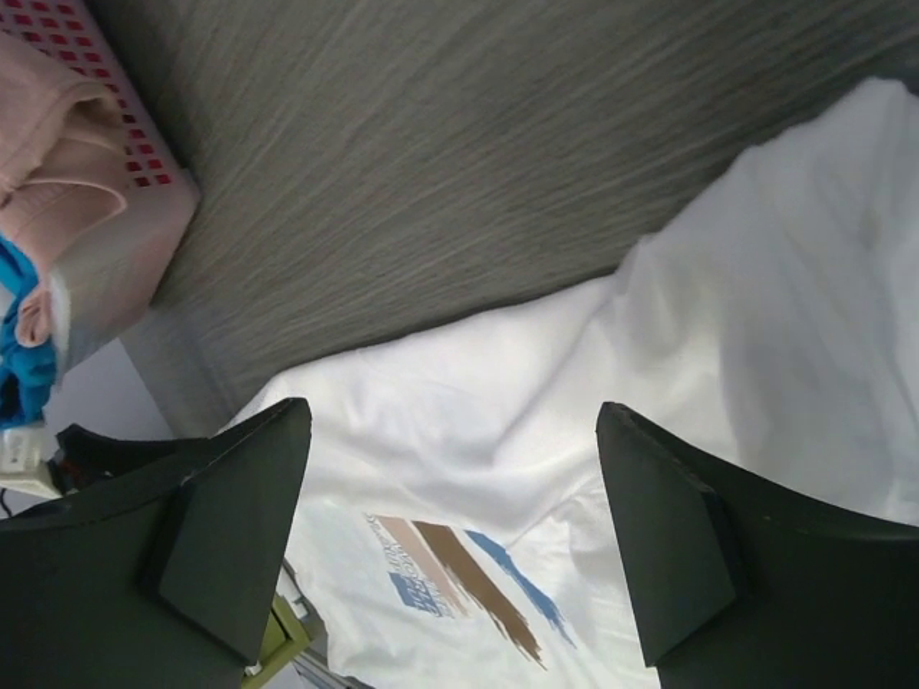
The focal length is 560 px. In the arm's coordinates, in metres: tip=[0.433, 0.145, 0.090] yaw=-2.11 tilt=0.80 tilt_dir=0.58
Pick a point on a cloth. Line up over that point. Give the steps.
Cloth: pixel (62, 137)
Going straight down, the gripper lands at: (588, 321)
Error right in the image ≈ -0.245 m
Error up in the image ≈ 0.038 m
Image right, in the arm's axes = (cos(yaw), sin(yaw)) = (cos(-2.11), sin(-2.11)) = (-0.513, -0.858)
Image up, in the arm's axes = (-sin(yaw), cos(yaw)) = (0.858, -0.513)
Move = error right * image right + error up * image up = -0.245 * (-0.513, -0.858) + 0.038 * (0.858, -0.513) = (0.158, 0.191) m
New position = tip + move = (0.433, 0.145) + (0.158, 0.191) = (0.591, 0.336) m
Distance to move = sqrt(0.158^2 + 0.191^2) = 0.248 m
Lined up before the move (within 0.02 m)? 0.248 >= 0.02, so no
